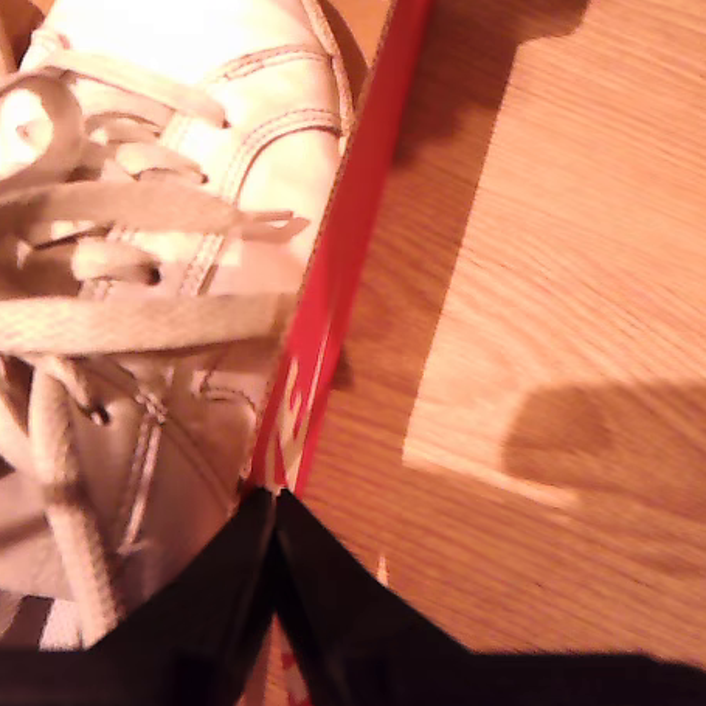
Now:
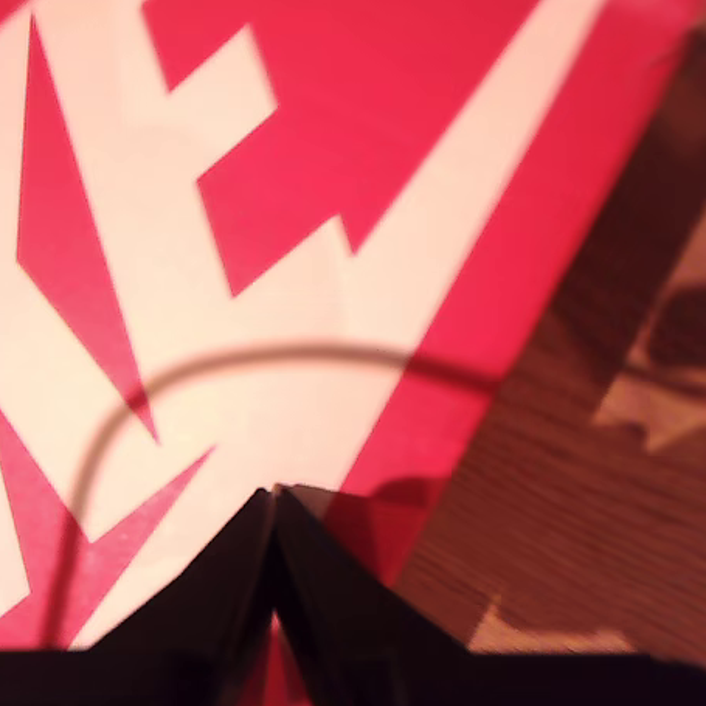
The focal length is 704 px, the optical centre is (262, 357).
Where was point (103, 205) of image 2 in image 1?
out of view
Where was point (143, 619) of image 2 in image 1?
on the gripper
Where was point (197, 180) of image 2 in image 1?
out of view
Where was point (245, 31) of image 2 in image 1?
out of view
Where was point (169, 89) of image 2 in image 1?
out of view
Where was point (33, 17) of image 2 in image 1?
out of view
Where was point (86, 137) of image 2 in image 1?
out of view
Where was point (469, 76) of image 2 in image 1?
out of view
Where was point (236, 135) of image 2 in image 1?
out of view
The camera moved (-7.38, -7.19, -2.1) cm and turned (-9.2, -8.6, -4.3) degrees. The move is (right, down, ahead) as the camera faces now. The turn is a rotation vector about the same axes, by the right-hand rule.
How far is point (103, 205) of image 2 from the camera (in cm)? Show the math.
In image 1: out of view, so can't triangulate
Estimated depth ≈ 15.5 cm
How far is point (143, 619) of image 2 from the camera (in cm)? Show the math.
In image 1: it moves with the camera, so can't triangulate
Estimated depth ≈ 8.5 cm
